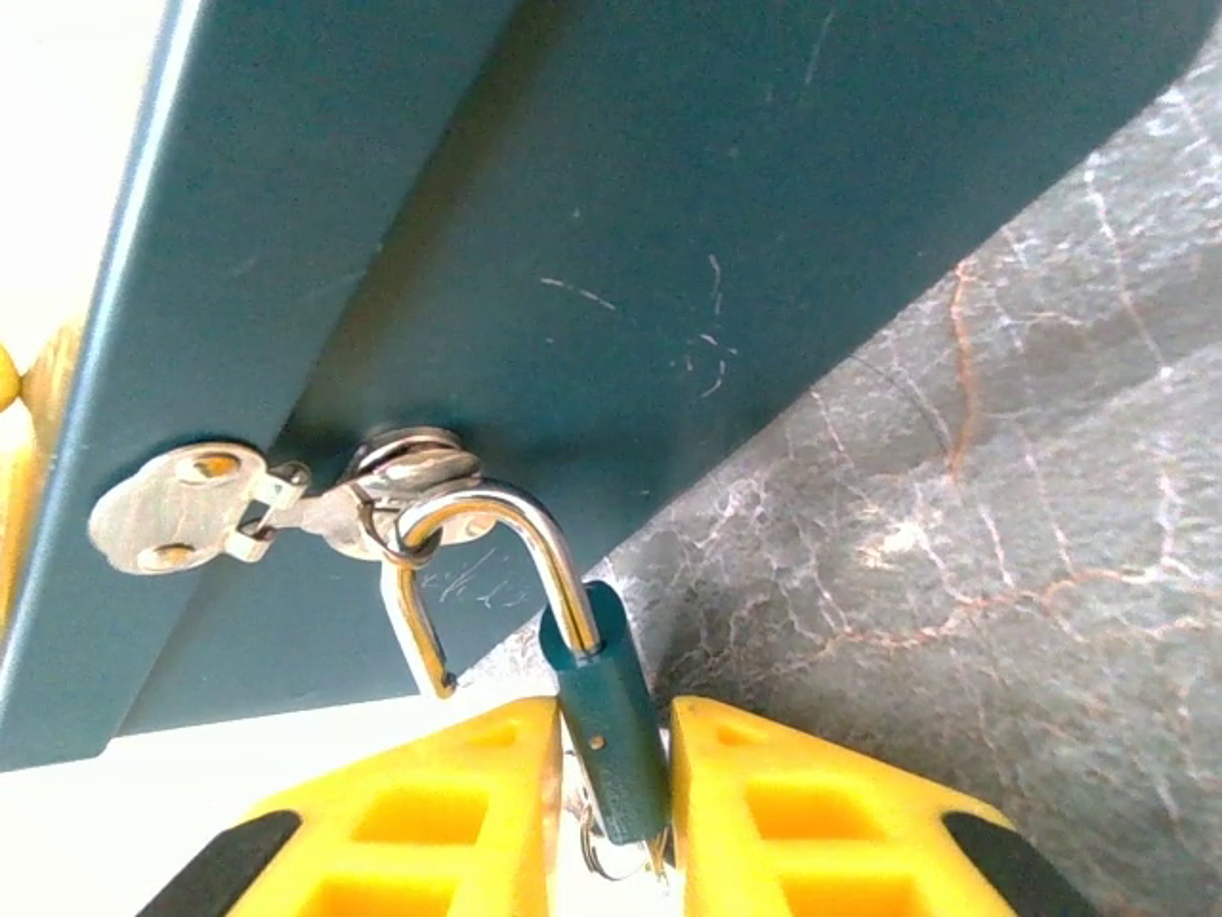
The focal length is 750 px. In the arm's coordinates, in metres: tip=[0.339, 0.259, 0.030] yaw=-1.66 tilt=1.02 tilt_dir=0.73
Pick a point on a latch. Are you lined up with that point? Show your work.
Latch: pixel (371, 488)
Where the gripper would land if lowered vertically: (621, 733)
Offset right in the picture: about 0.003 m
Offset up in the picture: about 0.028 m
Picture right, in the arm's axes = (cos(yaw), sin(yaw)) = (cos(-1.66), sin(-1.66)) = (-0.089, -0.996)
Picture up, in the arm's axes = (-sin(yaw), cos(yaw)) = (0.996, -0.089)
Move = offset right * picture right + offset up * picture up = 0.003 * (-0.089, -0.996) + 0.028 * (0.996, -0.089) = (0.028, -0.005) m
Target = tip + move = (0.339, 0.259) + (0.028, -0.005) = (0.367, 0.254) m
Distance to move = sqrt(0.028^2 + (-0.005)^2) = 0.028 m
Lined up (within 0.02 m)? 0.028 >= 0.02, so no
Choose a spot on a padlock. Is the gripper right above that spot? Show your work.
Padlock: pixel (608, 717)
Where the gripper would land if lowered vertically: (621, 733)
Offset right in the picture: about 0.004 m
Offset up in the picture: about 0.003 m
Picture right, in the arm's axes = (cos(yaw), sin(yaw)) = (cos(-1.66), sin(-1.66)) = (-0.089, -0.996)
Picture up, in the arm's axes = (-sin(yaw), cos(yaw)) = (0.996, -0.089)
Move = offset right * picture right + offset up * picture up = 0.004 * (-0.089, -0.996) + 0.003 * (0.996, -0.089) = (0.003, -0.004) m
Target = tip + move = (0.339, 0.259) + (0.003, -0.004) = (0.342, 0.255) m
Distance to move = sqrt(0.003^2 + (-0.004)^2) = 0.005 m
Lined up (within 0.02 m)? 0.005 < 0.02, so yes
